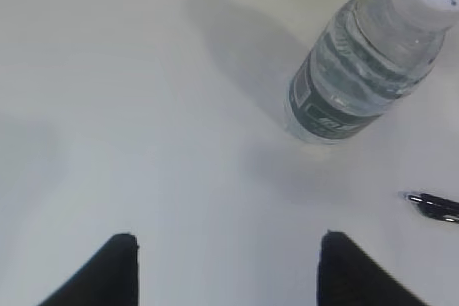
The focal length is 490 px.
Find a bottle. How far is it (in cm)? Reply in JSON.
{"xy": [364, 54], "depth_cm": 24.0}
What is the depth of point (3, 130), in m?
0.334
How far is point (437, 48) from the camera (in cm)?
23.4
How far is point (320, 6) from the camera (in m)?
0.387
